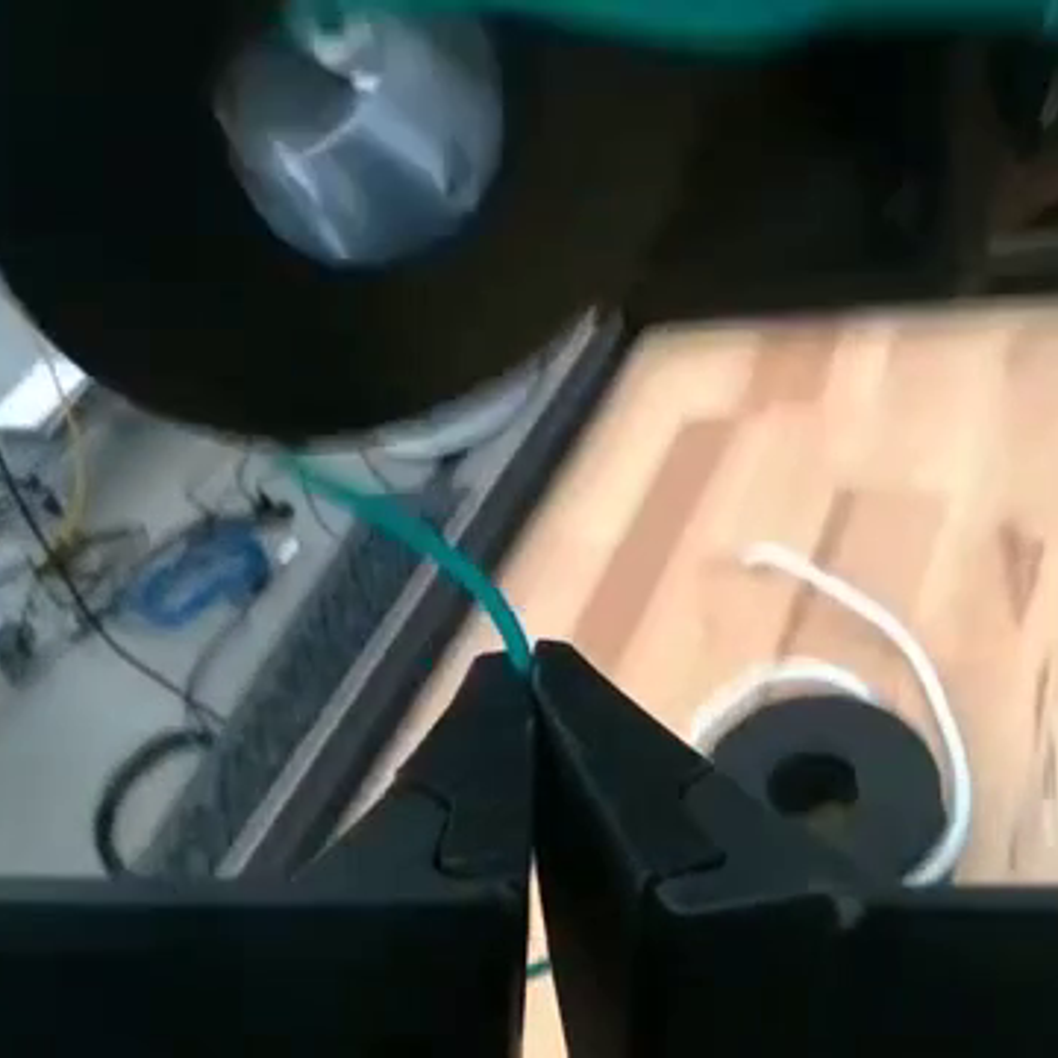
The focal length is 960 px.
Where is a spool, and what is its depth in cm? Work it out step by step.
Location: (821, 753)
Edges: (753, 712), (942, 830)
Size in the image = √((942 - 753)² + (830 - 712)²) = 223 px
Physical size ≈ 6.2 cm
Depth = focal length × physical size / size in the image = 960 × 6.2 / 223 = 26.7 cm
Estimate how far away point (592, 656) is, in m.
0.39
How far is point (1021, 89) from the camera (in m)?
0.10
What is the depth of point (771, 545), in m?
0.39
